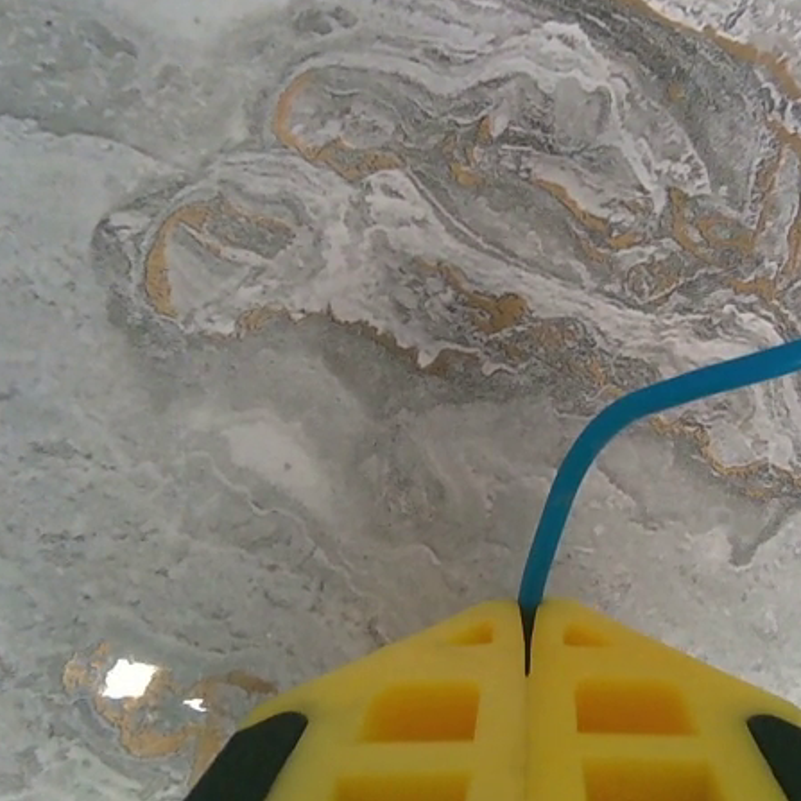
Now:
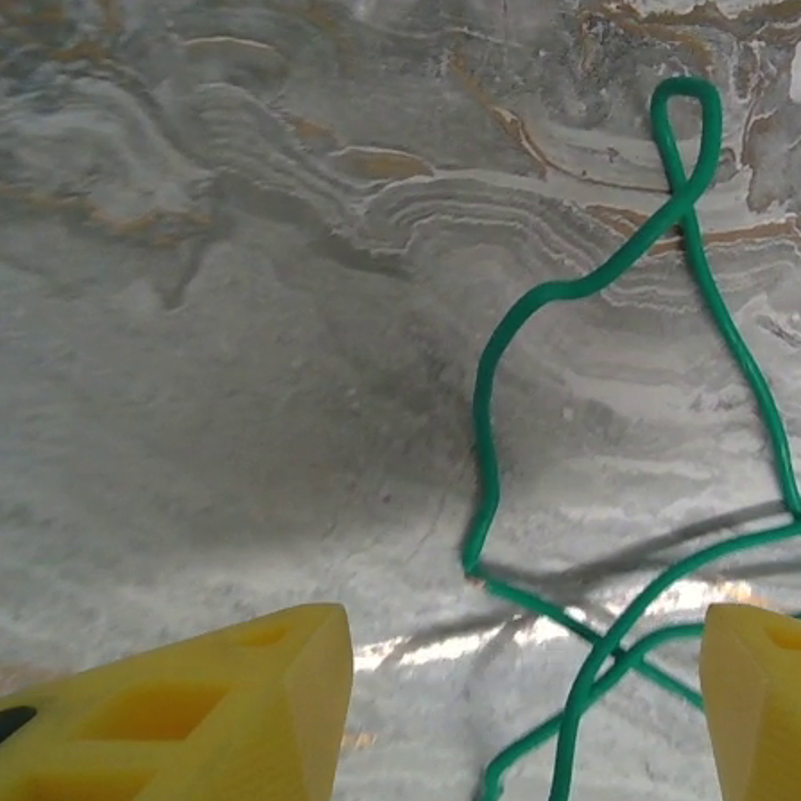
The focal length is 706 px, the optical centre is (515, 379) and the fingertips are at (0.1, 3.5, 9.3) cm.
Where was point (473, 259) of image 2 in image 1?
out of view
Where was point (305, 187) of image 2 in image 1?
out of view
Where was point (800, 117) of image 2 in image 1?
out of view
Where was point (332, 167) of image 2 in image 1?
out of view
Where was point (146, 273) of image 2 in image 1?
[728, 521]
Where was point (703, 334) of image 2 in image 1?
out of view
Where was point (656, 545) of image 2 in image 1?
out of view
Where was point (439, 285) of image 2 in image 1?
out of view
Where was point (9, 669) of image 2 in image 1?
out of view
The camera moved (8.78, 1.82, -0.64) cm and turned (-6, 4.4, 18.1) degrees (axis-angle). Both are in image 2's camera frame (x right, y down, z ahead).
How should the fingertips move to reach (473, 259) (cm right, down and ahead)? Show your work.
In image 1: out of view, so can't triangulate
Depth by eye ≈ 12.8 cm
Right of the camera = (x − centre x) × depth ÷ focal length = (473 − 515) × 12.8 ÷ 706 = -0.8 cm
Down from the camera = (y − centre y) × depth ÷ focal length = (259 − 379) × 12.8 ÷ 706 = -2.2 cm
From the fingertips = (right, down, depth) − fingertips = (-0.8, -2.2, 12.8) − (0.1, 3.5, 9.3) = (-0.9, -5.7, 3.5) cm
Is that point where the fingertips would close? no
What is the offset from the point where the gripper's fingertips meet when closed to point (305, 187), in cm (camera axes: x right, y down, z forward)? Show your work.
In image 1: out of view, so can't triangulate
Depth by eye ≈ 11.9 cm
Right of the camera = (x − centre x) × depth ÷ focal length = (305 − 515) × 11.9 ÷ 706 = -3.5 cm
Down from the camera = (y − centre y) × depth ÷ focal length = (187 − 379) × 11.9 ÷ 706 = -3.2 cm
From the fingertips = (right, down, depth) − fingertips = (-3.5, -3.2, 11.9) − (0.1, 3.5, 9.3) = (-3.6, -6.7, 2.6) cm
Is that point where the fingertips would close? no
